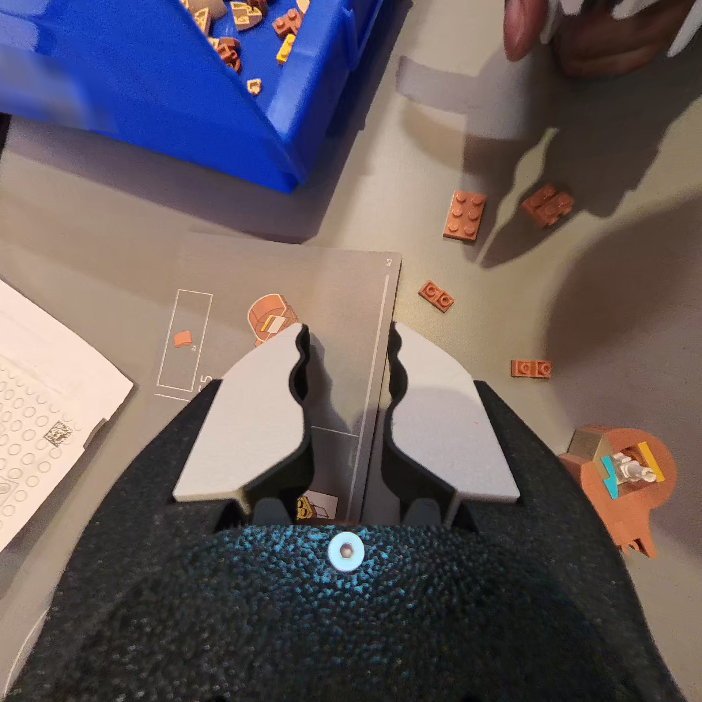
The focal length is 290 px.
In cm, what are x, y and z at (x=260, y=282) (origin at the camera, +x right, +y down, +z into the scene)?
(-5.0, -3.8, 16.2)

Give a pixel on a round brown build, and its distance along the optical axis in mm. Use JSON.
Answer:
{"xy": [623, 475], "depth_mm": 119}

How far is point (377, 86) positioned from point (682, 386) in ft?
0.710

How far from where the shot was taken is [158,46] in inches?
3.38

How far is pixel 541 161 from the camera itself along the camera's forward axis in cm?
15.1

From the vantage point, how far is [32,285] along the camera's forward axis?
7.16 inches

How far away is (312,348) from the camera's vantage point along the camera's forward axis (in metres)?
0.155

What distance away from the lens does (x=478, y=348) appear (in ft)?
0.483

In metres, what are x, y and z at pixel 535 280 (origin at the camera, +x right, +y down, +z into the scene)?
(0.092, -0.035, 0.147)

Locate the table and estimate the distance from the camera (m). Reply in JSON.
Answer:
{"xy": [437, 159], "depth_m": 0.158}

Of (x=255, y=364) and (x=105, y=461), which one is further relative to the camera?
(x=105, y=461)

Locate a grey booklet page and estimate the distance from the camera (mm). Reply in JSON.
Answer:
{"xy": [342, 289], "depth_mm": 156}

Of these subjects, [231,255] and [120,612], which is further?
[231,255]

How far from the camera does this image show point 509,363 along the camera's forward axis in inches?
5.69

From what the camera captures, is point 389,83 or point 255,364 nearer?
point 255,364

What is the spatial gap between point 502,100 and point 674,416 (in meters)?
0.177

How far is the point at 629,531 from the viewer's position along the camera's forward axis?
4.59 inches

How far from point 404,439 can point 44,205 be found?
10.31 inches

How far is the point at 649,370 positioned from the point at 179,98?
228mm

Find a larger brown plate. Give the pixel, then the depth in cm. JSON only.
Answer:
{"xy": [464, 215], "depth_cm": 15.1}

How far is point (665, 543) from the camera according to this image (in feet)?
0.424
